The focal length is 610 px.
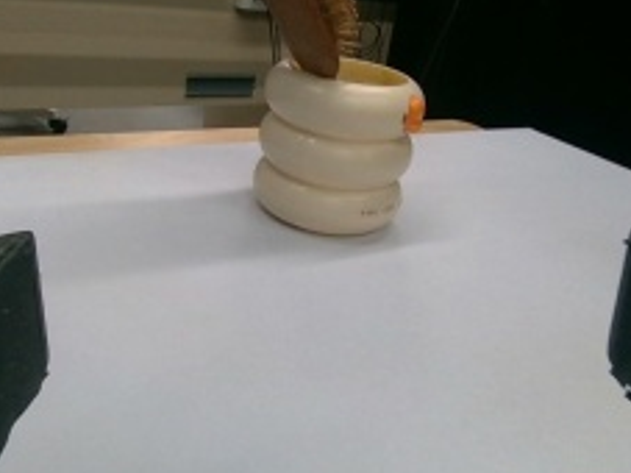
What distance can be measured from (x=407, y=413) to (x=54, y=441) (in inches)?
5.59

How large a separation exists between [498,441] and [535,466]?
0.62 inches

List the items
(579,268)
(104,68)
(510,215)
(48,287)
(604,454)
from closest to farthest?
1. (604,454)
2. (48,287)
3. (579,268)
4. (510,215)
5. (104,68)

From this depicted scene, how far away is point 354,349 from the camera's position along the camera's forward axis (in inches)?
11.62

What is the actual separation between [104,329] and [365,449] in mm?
126

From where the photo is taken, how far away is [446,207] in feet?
1.580

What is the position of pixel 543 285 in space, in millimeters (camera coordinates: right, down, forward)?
(142, 30, 393)

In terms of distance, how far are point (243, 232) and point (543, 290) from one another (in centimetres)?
19.0

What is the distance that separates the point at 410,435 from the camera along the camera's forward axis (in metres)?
0.251

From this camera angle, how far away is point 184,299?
0.305 m

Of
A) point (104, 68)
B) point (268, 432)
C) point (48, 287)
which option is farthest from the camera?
point (104, 68)

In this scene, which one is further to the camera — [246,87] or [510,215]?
[246,87]

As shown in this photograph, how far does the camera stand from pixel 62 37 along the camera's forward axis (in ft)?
4.445

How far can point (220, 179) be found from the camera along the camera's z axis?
45.1cm

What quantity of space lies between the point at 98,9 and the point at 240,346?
1.326 meters

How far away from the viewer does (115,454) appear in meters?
0.211

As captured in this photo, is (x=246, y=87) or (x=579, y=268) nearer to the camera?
(x=579, y=268)

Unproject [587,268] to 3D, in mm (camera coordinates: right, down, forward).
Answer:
(184, 21, 428)

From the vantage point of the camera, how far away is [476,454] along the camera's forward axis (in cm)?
24.9

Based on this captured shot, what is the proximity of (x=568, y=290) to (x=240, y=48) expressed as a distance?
1391 millimetres

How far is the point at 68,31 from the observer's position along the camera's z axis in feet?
4.453

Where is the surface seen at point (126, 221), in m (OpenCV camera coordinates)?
(-0.118, -0.010, 0.367)

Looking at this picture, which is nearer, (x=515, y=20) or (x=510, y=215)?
(x=510, y=215)
